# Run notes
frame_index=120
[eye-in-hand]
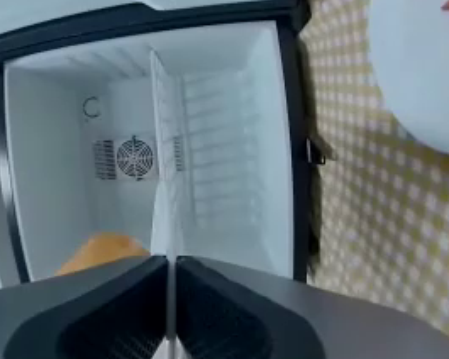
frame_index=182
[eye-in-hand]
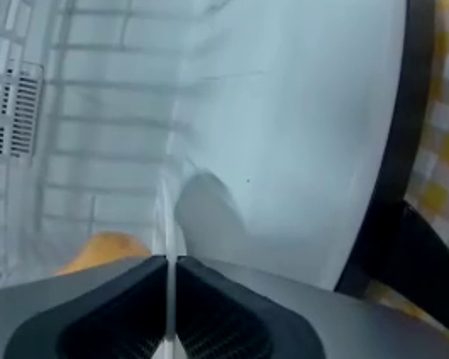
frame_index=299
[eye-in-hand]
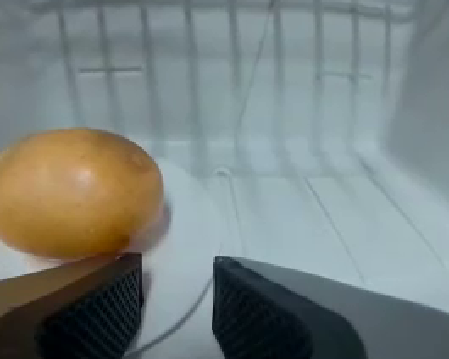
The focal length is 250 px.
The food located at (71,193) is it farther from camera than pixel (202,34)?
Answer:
no
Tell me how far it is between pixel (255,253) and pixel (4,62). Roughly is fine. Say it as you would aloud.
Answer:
twenty-two centimetres
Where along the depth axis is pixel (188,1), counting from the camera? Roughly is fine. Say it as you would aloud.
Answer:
seventeen centimetres
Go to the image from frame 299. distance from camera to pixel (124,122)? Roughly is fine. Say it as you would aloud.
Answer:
twenty-two centimetres
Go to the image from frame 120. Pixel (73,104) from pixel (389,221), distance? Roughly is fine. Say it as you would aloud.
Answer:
fifty-seven centimetres
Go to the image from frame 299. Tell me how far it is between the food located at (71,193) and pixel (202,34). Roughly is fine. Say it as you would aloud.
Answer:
sixteen centimetres
